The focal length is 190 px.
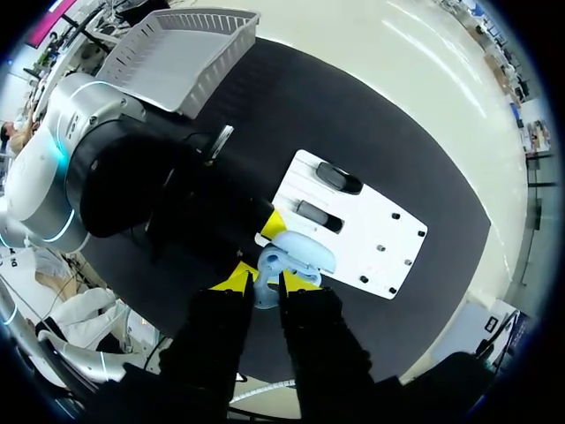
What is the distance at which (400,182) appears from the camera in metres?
0.268

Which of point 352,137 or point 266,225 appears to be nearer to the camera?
point 266,225

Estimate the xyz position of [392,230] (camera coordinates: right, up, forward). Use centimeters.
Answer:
(20.4, -4.2, 26.8)

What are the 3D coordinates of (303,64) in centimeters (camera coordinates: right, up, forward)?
(5.6, 25.5, 26.3)

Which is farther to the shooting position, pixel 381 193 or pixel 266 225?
pixel 381 193

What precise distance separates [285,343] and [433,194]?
0.407 meters

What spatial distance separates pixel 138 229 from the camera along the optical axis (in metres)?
0.282

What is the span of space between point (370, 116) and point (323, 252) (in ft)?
0.901

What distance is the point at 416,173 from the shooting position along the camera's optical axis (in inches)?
10.47

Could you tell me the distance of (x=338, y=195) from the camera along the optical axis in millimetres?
267

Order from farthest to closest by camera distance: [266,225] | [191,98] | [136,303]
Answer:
1. [136,303]
2. [191,98]
3. [266,225]

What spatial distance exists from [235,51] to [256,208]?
289 mm

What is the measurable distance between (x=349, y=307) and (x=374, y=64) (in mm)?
483

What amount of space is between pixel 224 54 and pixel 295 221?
288 millimetres

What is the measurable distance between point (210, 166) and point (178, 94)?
0.165 metres

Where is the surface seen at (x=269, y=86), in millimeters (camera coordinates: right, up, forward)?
(-4, 201, 266)

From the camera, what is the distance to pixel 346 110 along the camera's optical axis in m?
0.265

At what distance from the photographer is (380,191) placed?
0.883ft

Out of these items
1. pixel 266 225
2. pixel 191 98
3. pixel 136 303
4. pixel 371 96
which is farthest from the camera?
pixel 136 303

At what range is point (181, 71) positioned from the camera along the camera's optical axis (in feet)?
0.643

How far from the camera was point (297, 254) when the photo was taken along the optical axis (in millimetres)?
117

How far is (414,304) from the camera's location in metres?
0.277

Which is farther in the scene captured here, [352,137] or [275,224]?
[352,137]
